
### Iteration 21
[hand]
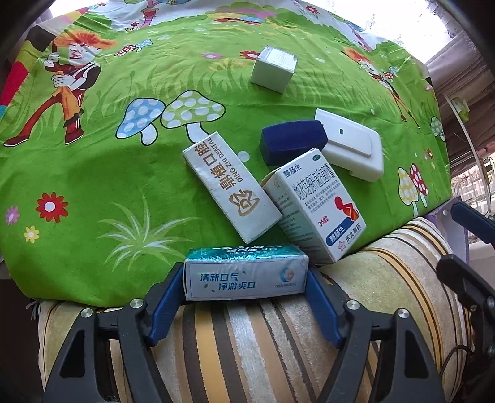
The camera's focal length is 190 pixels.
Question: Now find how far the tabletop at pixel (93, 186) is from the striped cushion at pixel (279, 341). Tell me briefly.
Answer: About 6.8 inches apart.

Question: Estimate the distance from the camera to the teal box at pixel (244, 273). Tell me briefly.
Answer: The depth is 3.8 inches.

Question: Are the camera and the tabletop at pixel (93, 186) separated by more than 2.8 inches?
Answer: Yes.


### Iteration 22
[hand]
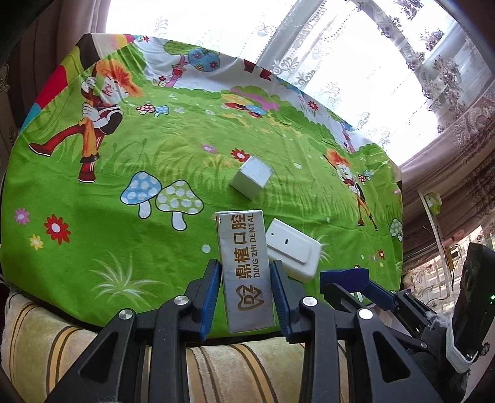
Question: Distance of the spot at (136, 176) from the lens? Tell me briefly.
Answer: 8.2 inches.

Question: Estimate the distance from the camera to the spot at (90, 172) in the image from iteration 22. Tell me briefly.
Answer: That's 7.1 inches.

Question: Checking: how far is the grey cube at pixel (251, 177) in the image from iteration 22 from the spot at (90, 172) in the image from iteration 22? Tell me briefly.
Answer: I get 8.5 inches.

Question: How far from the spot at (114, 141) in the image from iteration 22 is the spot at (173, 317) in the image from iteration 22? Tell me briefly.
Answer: My estimate is 10.4 inches.

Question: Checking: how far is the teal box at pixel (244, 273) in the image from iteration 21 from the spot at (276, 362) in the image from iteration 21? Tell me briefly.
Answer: That's roughly 2.0 inches.

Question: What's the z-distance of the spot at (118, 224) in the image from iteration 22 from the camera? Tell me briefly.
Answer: Around 6.8 inches.

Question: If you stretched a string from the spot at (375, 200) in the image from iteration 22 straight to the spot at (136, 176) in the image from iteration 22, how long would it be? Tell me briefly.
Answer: About 22.7 inches, straight-line.

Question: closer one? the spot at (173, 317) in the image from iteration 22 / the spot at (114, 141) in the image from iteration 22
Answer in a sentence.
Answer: The closer one is the spot at (173, 317) in the image from iteration 22.

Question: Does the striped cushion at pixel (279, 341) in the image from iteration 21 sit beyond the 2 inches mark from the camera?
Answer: Yes.

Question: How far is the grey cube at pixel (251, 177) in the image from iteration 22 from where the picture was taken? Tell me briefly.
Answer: Around 9.6 inches.

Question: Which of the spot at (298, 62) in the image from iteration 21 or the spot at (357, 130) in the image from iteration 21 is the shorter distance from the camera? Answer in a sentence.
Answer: The spot at (357, 130) in the image from iteration 21 sits closer.

